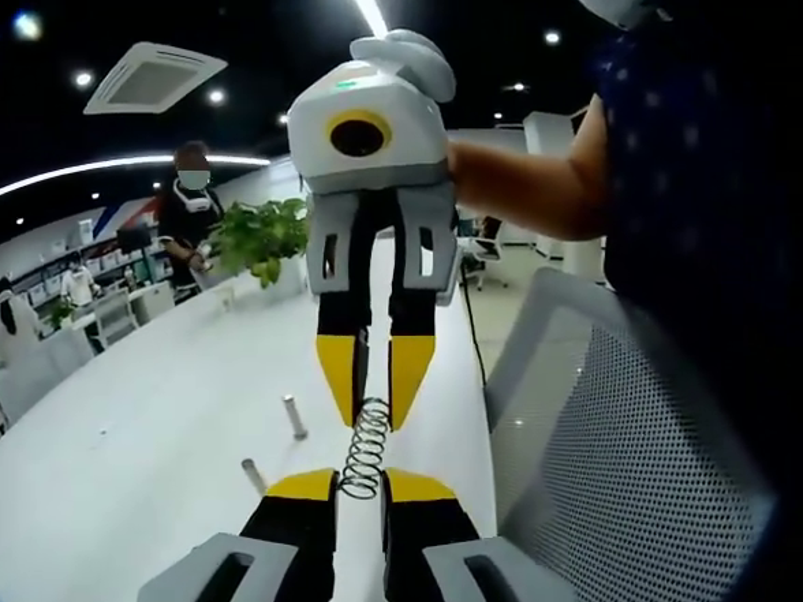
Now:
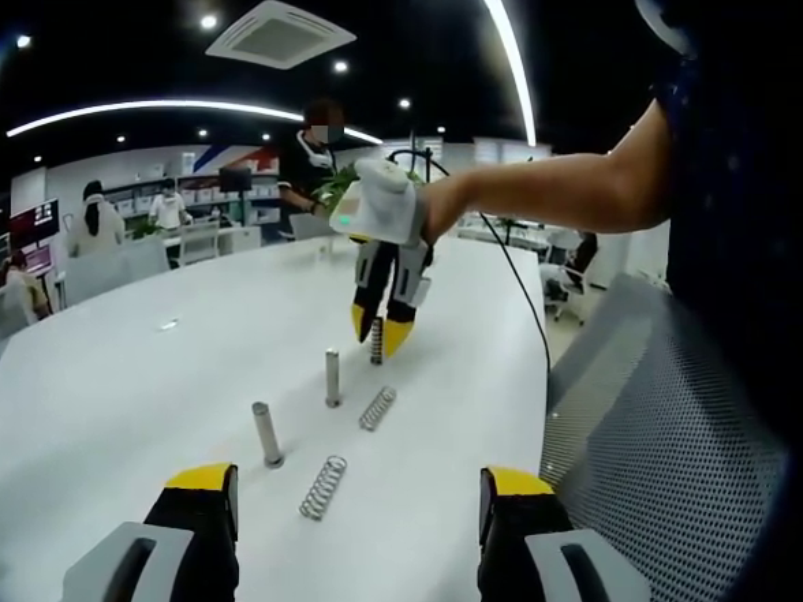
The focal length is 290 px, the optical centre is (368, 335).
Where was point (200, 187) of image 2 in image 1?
[103, 253]
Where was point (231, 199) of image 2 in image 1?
[135, 259]
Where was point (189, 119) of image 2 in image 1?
[81, 184]
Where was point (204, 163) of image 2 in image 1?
[101, 227]
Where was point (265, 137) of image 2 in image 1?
[156, 185]
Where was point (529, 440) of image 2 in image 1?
[481, 477]
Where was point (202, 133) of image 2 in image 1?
[95, 195]
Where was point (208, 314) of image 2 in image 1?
[132, 413]
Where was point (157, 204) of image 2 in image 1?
[67, 281]
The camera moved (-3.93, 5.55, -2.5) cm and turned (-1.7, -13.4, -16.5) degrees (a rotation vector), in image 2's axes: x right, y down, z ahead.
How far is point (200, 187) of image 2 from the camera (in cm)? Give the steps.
Match in image 1: (103, 253)
Lens distortion: too large to triangulate
Estimated depth ≈ 374.7 cm
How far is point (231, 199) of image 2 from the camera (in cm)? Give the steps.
Match in image 1: (135, 259)
Lens distortion: too large to triangulate
Estimated depth ≈ 379.3 cm
